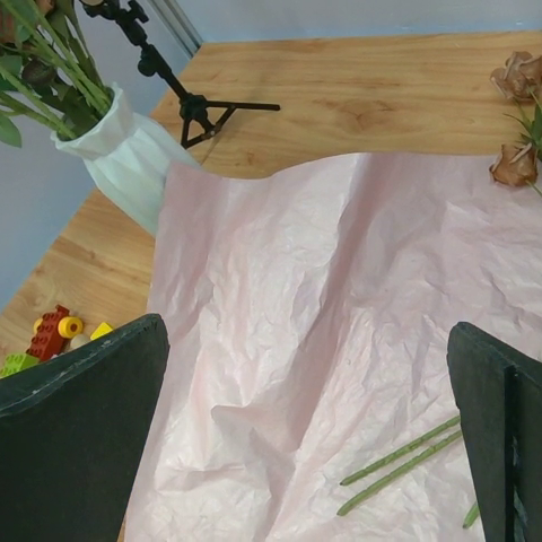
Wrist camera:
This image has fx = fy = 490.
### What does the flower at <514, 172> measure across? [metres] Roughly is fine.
Just about 0.04 metres.

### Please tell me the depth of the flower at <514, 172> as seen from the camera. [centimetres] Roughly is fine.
Around 45 centimetres.

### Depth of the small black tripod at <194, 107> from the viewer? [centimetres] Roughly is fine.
Somewhere near 66 centimetres.

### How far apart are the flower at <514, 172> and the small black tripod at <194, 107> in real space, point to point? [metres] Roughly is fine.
Somewhere around 0.43 metres.

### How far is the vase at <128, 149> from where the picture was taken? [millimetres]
The camera is 382 millimetres from the vase at <128, 149>.

